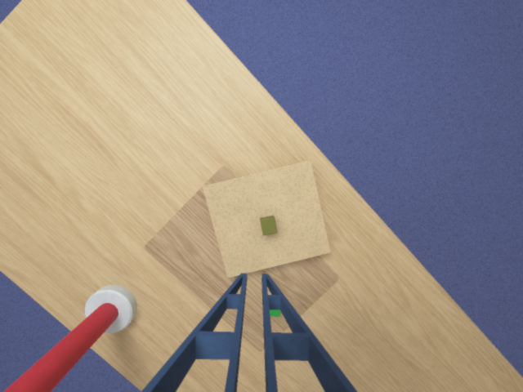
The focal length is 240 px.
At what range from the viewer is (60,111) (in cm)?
42.7

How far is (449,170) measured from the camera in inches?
50.61

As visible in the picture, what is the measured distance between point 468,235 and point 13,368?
106.10 inches

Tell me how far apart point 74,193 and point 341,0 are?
142.1 centimetres

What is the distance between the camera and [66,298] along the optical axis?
0.468 metres

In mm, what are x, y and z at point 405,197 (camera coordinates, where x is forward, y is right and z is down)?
(1296, 794, 7)

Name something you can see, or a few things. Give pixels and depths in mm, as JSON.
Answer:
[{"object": "block", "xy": [268, 225], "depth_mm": 418}, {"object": "box", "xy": [263, 200], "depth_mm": 432}]

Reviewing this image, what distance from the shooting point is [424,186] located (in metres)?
1.292

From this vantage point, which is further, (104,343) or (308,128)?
(308,128)

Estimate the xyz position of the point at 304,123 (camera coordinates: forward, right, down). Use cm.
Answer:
(123.3, 22.5, -38.3)

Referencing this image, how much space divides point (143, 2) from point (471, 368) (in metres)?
0.981

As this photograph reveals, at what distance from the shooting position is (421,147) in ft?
4.155

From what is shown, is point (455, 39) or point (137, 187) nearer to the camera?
point (137, 187)

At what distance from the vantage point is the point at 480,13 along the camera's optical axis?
1.196 meters

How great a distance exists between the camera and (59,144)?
1.424 ft

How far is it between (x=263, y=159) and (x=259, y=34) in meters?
1.036

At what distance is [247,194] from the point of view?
43.0cm

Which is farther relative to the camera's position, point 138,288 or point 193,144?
point 138,288
